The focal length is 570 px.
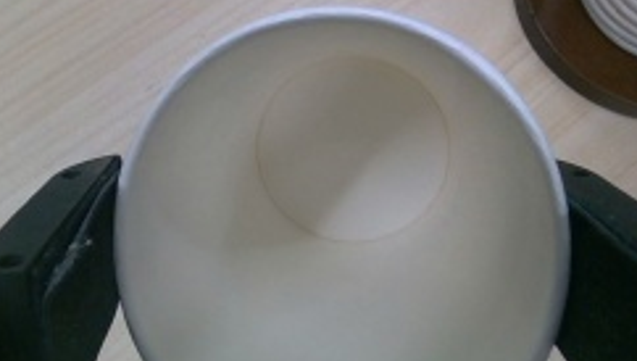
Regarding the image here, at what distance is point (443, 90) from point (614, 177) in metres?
0.152

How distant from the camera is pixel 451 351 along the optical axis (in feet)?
0.313

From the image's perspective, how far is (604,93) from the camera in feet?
0.727

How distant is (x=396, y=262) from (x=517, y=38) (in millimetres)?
148

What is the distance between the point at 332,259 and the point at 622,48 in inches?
6.40

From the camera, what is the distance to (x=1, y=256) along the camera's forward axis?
0.213 feet

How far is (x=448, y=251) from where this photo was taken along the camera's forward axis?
111 mm

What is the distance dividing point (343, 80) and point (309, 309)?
0.045 m

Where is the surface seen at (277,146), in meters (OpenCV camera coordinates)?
(-0.009, -0.007, 0.123)

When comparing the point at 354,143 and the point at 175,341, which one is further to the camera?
the point at 354,143

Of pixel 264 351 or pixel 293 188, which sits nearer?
pixel 264 351

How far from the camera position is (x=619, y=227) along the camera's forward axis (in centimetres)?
7.8

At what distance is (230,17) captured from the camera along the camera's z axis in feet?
0.738

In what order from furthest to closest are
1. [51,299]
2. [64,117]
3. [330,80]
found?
[64,117]
[330,80]
[51,299]

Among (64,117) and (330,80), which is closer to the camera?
(330,80)

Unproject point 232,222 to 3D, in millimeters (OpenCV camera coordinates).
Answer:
(-17, 8, 114)

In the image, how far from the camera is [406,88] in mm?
113

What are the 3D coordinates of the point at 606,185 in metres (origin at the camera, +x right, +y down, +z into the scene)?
(0.043, 0.001, 0.091)

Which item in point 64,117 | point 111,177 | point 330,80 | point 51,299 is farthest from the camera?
point 64,117

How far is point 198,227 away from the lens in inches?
4.02

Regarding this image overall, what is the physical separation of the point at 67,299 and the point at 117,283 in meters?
0.017

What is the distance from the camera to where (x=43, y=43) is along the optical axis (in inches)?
8.50

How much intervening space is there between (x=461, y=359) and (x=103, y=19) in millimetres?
191
